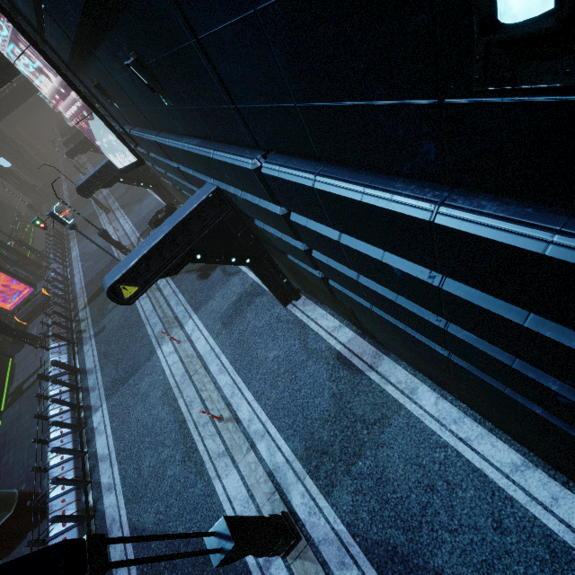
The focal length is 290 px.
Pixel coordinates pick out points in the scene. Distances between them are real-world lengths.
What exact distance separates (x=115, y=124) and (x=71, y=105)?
22117 millimetres

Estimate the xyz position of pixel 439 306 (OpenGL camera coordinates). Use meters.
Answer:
(1.73, -0.22, -3.27)

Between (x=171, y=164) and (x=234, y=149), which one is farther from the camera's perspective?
(x=171, y=164)

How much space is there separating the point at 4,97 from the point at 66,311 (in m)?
40.8

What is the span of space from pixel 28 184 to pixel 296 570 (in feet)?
200

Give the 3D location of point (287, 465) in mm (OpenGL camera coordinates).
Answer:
(11, -4536, -7312)

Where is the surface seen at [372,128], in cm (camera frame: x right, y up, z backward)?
(68, 128, -230)

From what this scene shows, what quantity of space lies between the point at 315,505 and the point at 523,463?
4312mm

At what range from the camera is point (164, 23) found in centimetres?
345

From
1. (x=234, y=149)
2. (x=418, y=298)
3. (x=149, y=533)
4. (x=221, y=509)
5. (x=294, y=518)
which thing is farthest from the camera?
(x=149, y=533)

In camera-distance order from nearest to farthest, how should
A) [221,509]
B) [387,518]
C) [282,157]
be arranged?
[282,157], [387,518], [221,509]

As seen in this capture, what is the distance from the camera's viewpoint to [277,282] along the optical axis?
9586 mm

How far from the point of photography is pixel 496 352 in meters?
3.20

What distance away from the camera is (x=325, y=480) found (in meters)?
6.76

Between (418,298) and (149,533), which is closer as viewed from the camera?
(418,298)

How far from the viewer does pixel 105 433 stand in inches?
428

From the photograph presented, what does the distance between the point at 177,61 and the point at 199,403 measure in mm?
9198

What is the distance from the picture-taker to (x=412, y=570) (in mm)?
5309

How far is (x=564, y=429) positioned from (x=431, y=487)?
3532 millimetres

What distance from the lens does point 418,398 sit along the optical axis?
22.5 feet

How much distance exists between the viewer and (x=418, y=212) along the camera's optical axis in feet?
7.77

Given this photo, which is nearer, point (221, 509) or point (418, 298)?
point (418, 298)

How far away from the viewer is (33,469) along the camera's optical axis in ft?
31.8
